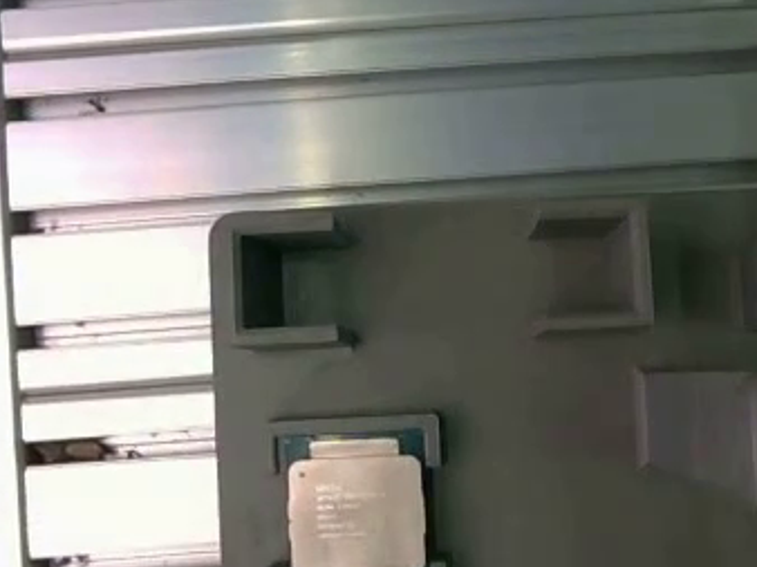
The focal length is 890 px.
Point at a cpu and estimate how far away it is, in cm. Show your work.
Position in the image: (357, 518)
Opposite edges: (287, 518), (426, 513)
Apparent span = sqrt((426 - 287)**2 + (518 - 513)**2) = 139 px
Real span ~ 4.4 cm
Depth = focal length * real span / apparent span = 890 * 4.4 / 139 = 28.2 cm
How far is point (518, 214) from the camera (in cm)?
30.1
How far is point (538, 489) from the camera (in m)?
0.30
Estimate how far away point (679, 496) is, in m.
0.30
